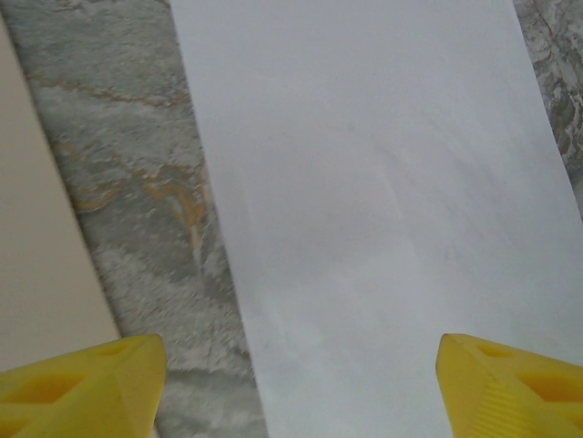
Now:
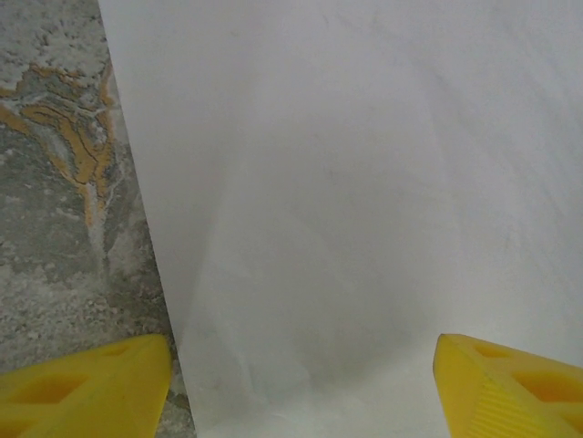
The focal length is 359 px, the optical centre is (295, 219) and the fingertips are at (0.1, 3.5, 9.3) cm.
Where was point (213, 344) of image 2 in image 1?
[264, 320]
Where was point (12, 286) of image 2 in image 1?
[152, 284]
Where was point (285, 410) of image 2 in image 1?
[309, 363]
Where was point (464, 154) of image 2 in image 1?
[411, 200]
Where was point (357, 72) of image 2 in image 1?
[340, 156]
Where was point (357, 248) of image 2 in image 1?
[349, 260]
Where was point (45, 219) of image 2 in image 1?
[170, 246]
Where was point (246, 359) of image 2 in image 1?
[283, 329]
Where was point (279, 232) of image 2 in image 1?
[300, 251]
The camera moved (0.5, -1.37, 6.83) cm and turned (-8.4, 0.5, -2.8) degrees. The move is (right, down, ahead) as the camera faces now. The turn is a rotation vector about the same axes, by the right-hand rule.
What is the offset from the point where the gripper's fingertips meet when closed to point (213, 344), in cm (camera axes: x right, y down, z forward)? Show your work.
In image 1: (264, 320)
Lens distortion: small
With the camera's turn undone = (264, 320) rotated by (8.4, -0.5, 2.8) degrees = (258, 264)
Parallax in y = 264 − 344 = -80 px
Pixels from centre = 264 − 219 = 45 px
Depth = (focal length × move down − pixels from centre × move ahead) / parallax = (359 × (-1.37) − 45 × 6.83) / (-80) = (-491.83 − 307.35) / (-80) = -799.18 / (-80) = 10.0 cm
Right of the camera = (x − centre x) × depth / focal length = (213 − 295) × 10.0 / 359 = -2.3 cm
Down from the camera = (y − centre y) × depth / focal length = (344 − 219) × 10.0 / 359 = 3.5 cm
From the fingertips = (right, down, depth) − fingertips = (-2.3, 3.5, 10.0) − (0.1, 3.5, 9.3) = (-2.4, 0.0, 0.7) cm
If I closed now, would that point be between the fingertips? maybe
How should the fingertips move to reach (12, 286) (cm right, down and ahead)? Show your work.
In image 1: (152, 284)
Lens distortion: small
With the camera's turn undone = (152, 284) rotated by (8.4, -0.5, 2.8) degrees = (149, 224)
Parallax in x = 149 − 12 = 137 px
Pixels from centre = 149 − 295 = -146 px
Depth = (focal length × move right − pixels from centre × move ahead) / parallax = (359 × 0.5 − (-146) × 6.83) / 137 = (179.5 − (-997.18)) / 137 = 1176.68 / 137 = 8.6 cm
Right of the camera = (x − centre x) × depth / focal length = (12 − 295) × 8.6 / 359 = -6.8 cm
Down from the camera = (y − centre y) × depth / focal length = (286 − 219) × 8.6 / 359 = 1.6 cm
From the fingertips = (right, down, depth) − fingertips = (-6.8, 1.6, 8.6) − (0.1, 3.5, 9.3) = (-6.9, -1.9, -0.7) cm
If I closed now, would that point be between the fingertips? no
